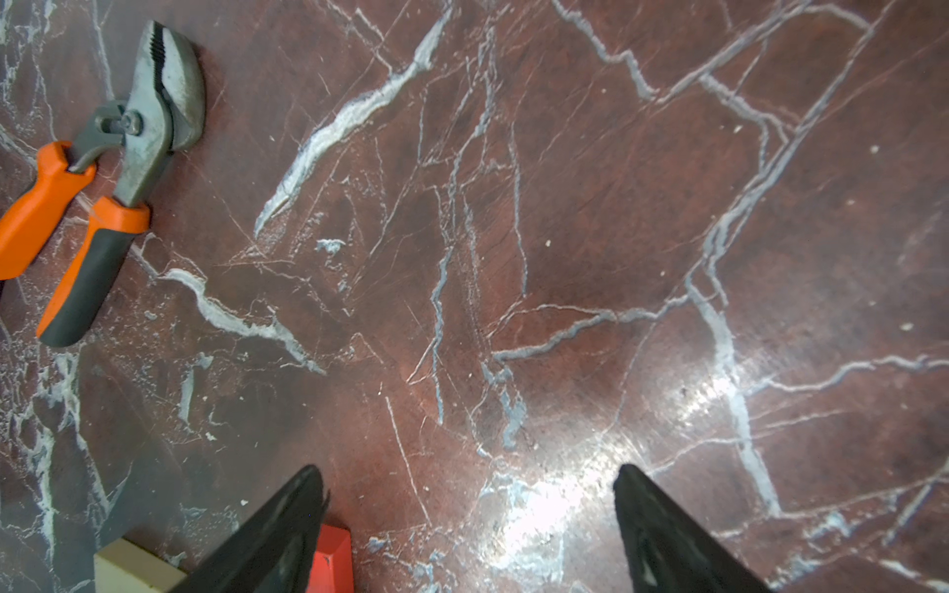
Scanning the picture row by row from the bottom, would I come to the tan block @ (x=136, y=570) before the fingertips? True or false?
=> true
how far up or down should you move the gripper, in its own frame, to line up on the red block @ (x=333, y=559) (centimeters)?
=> down 9.5 centimeters
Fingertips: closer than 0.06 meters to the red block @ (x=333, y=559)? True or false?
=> false
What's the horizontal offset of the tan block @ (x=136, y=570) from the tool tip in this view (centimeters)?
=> left 21.2 centimeters
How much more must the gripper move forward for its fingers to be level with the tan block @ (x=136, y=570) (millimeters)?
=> around 51 millimeters
